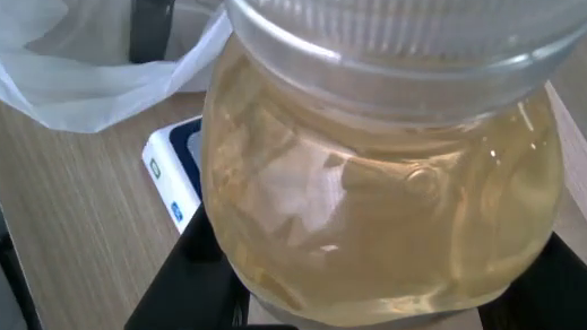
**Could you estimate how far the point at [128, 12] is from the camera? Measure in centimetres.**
42.4 centimetres

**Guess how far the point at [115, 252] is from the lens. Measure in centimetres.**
33.2 centimetres

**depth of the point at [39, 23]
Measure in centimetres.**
36.6 centimetres

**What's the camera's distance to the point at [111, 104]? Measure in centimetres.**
34.8 centimetres

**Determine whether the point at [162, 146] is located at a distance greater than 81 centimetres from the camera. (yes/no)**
no

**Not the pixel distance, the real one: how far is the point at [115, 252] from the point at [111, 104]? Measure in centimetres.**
13.3 centimetres

